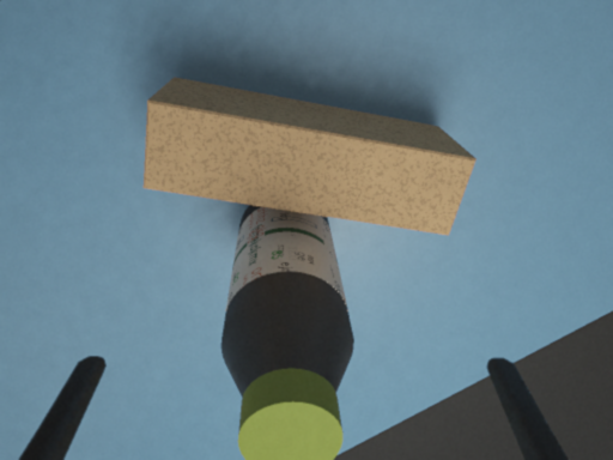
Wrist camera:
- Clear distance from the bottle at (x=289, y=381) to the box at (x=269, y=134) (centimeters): 1 cm
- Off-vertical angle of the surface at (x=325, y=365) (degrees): 23°
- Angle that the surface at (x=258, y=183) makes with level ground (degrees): 0°
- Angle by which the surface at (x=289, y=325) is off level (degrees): 67°
